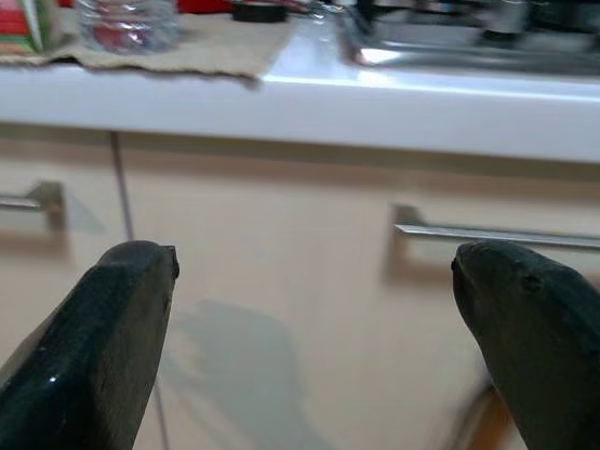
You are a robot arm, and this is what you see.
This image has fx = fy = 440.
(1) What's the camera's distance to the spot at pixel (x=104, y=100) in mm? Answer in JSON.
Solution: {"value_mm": 275}
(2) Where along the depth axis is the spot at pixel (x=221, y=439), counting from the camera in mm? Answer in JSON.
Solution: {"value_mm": 473}
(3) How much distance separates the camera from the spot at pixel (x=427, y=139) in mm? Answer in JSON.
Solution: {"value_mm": 283}
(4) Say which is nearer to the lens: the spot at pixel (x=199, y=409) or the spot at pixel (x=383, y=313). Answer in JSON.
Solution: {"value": "spot at pixel (x=383, y=313)"}
